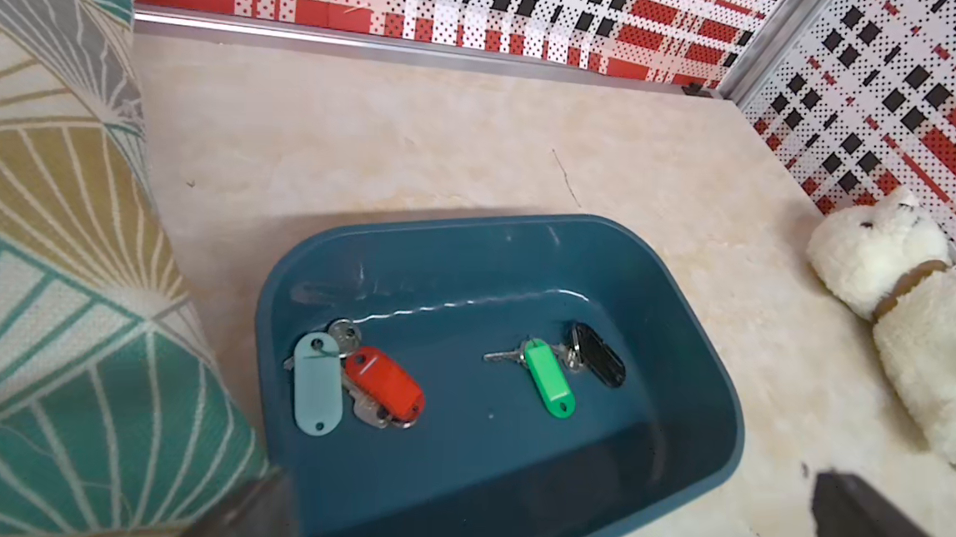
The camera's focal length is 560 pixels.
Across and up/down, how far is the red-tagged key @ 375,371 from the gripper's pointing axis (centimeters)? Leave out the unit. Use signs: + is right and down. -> [-9.2, 13.1]
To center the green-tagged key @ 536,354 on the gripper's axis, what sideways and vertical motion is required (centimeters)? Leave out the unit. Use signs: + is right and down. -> [-0.7, 16.2]
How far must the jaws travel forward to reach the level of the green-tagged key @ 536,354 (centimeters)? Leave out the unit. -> 21.2
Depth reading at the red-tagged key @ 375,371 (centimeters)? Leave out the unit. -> 30.1
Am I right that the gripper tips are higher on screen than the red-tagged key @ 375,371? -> no
